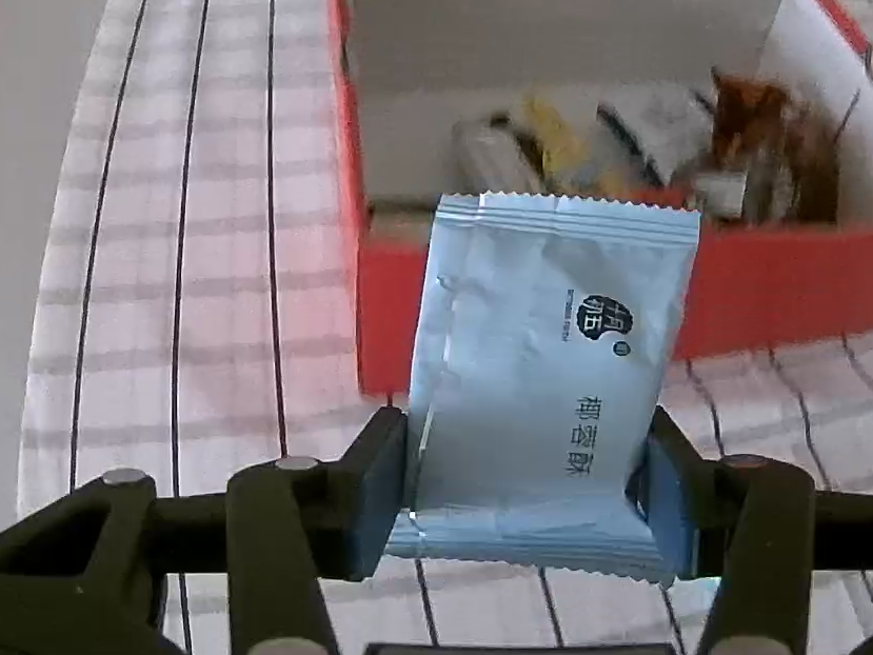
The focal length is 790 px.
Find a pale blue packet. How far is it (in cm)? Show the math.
Pixel: (549, 317)
Edge pixels: (523, 560), (566, 197)
Apparent span = √((566 − 523)² + (560 − 197)²) = 366 px
Real span ≈ 6.4 cm
Depth = focal length × real span ÷ apparent span = 790 × 6.4 ÷ 366 = 13.8 cm
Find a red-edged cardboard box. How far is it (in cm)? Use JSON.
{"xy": [443, 27], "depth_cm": 43.3}
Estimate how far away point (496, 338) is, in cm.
13.3
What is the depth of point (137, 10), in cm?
48.1
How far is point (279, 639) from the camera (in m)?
0.062
